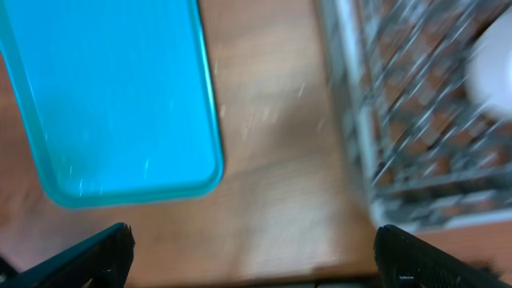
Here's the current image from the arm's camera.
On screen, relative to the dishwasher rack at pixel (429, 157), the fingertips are lower.
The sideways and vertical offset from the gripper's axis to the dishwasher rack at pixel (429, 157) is 227 mm to the right and 85 mm down.
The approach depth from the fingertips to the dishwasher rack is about 228 mm.
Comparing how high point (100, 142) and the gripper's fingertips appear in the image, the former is higher.
